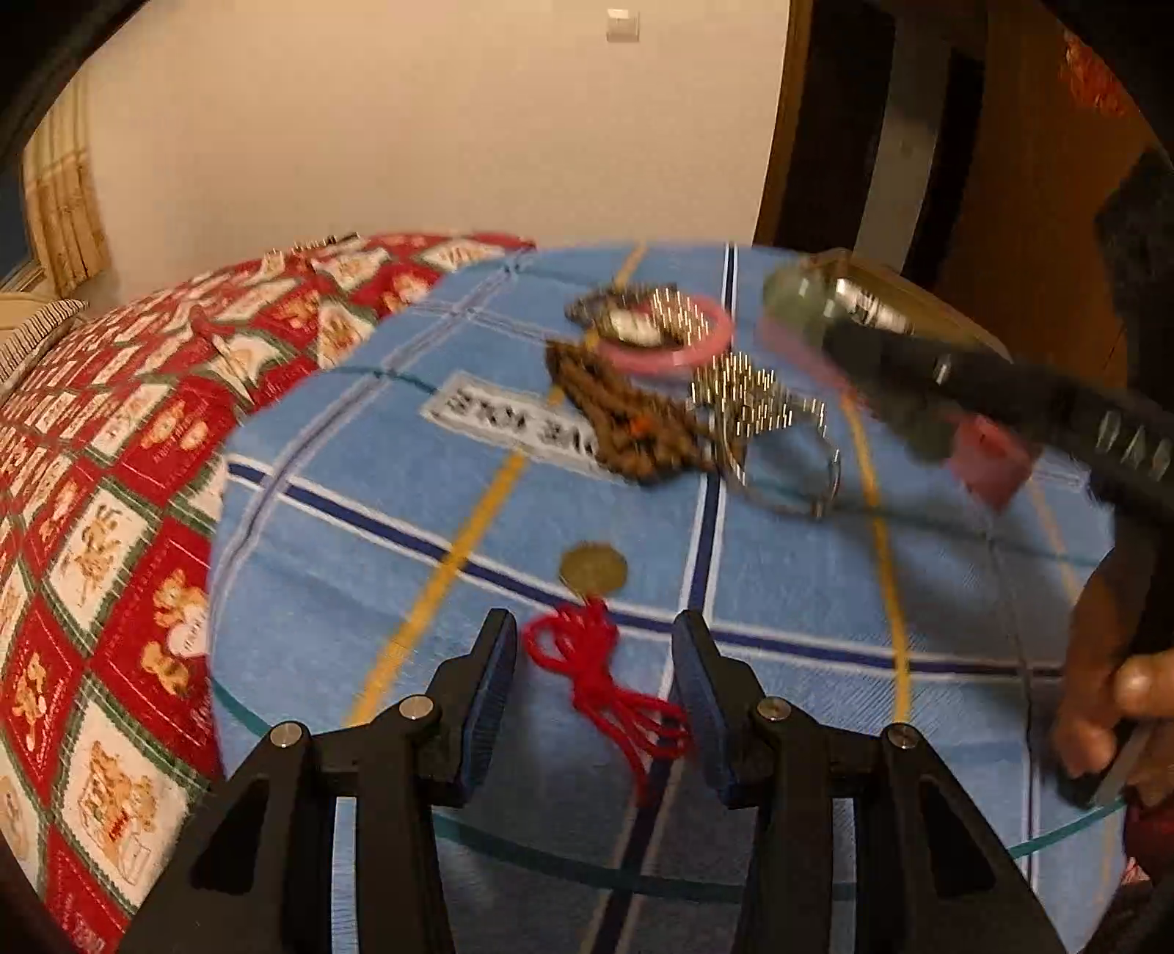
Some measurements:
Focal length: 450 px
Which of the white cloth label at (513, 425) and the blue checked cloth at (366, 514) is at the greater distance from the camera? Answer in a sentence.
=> Of the white cloth label at (513, 425) and the blue checked cloth at (366, 514), the more remote from the camera is the white cloth label.
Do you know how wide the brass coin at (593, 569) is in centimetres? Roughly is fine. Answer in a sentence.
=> The brass coin at (593, 569) is approximately 2 cm in width.
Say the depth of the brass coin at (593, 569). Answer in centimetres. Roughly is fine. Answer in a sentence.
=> The brass coin at (593, 569) lies at roughly 14 cm from the camera.
